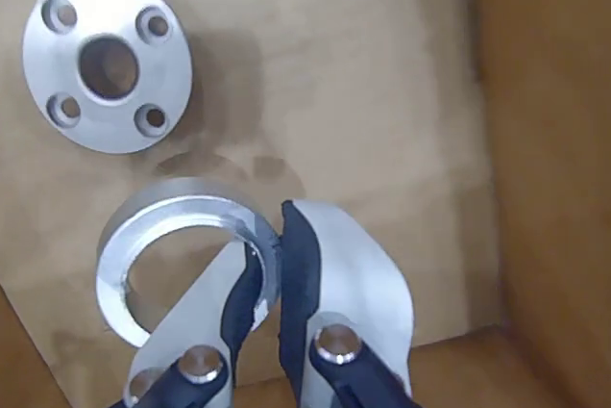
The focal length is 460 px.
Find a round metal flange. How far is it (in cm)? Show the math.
Location: (106, 48)
Edges: (23, 62), (191, 62)
Span in the image = 191 - 23 = 168 px
Actual span: about 5.4 cm
Distance from the camera = focal length * actual span / span in the image = 460 * 5.4 / 168 = 14.8 cm
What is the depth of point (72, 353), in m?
0.217
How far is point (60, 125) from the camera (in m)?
0.154
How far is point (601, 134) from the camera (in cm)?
10.6
